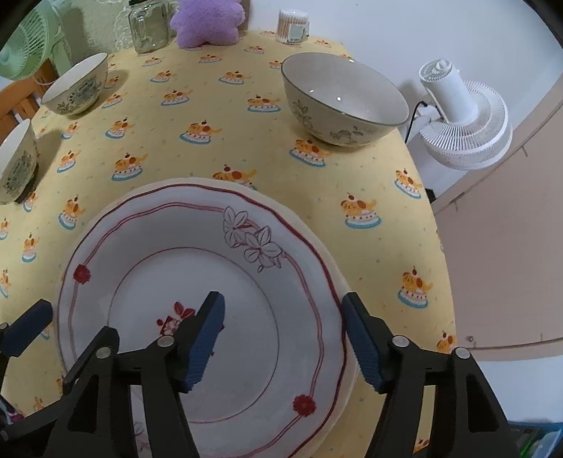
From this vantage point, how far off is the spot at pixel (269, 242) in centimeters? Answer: Depth: 12.3 cm.
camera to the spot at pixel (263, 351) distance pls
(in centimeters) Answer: It's about 11.6 cm away.
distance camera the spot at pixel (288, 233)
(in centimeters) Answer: Approximately 12.1 cm.
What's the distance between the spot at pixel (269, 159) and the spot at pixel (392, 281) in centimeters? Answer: About 15.5 cm.
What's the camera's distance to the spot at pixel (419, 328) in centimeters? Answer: Roughly 16.0 cm from the viewpoint.
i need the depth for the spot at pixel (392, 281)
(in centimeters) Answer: Depth: 17.4 cm.
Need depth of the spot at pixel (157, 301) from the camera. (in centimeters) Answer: I'd estimate 12.1 cm.
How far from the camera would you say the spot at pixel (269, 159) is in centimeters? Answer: 20.4 cm.
